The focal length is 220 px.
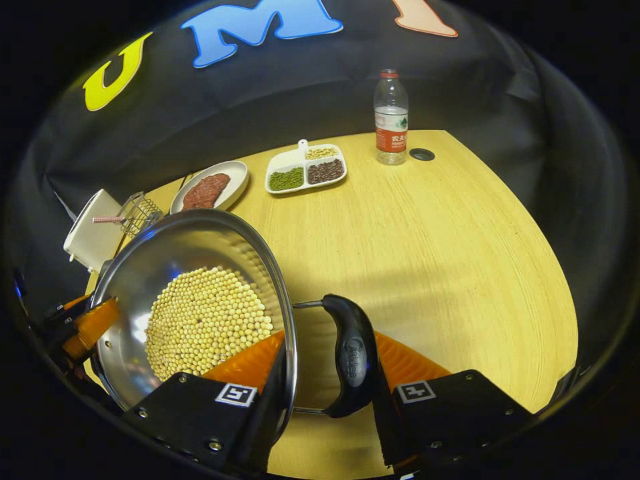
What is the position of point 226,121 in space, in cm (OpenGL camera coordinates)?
(-21.8, 31.6, -39.0)

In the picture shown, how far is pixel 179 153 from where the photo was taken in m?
0.447

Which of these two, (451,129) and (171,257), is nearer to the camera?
(171,257)

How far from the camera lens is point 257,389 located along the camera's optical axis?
0.062m

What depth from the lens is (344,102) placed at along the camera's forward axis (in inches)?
14.62

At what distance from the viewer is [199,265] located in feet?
0.690

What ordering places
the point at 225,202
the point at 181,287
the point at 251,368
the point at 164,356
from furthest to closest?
the point at 225,202
the point at 181,287
the point at 164,356
the point at 251,368

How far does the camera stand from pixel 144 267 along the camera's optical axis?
0.630 ft

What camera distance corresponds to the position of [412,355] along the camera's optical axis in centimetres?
9.0

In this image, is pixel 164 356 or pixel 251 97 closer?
pixel 164 356

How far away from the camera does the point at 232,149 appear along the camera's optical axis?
46.5 centimetres

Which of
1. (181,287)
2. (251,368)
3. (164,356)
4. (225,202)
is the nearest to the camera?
(251,368)

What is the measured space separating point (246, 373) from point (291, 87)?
1.661 ft

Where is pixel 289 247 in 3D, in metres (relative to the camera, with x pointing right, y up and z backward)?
(-0.038, -0.010, -0.259)

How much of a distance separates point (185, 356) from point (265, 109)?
510 millimetres

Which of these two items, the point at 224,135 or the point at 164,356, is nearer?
the point at 164,356

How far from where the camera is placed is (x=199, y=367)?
0.135 meters

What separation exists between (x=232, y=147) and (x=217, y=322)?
1.562 feet

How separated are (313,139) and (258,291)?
16.93 inches

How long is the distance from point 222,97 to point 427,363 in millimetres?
565

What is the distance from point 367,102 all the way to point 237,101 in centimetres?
28.6

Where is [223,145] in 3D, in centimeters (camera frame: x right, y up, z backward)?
(-24.4, 27.1, -45.1)

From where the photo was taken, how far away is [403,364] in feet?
0.274
